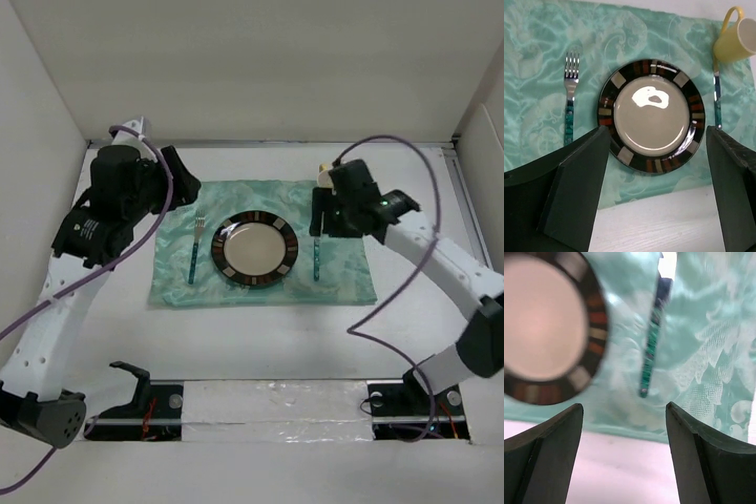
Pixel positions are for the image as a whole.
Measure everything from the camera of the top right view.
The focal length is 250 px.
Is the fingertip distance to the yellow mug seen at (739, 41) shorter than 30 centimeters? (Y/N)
N

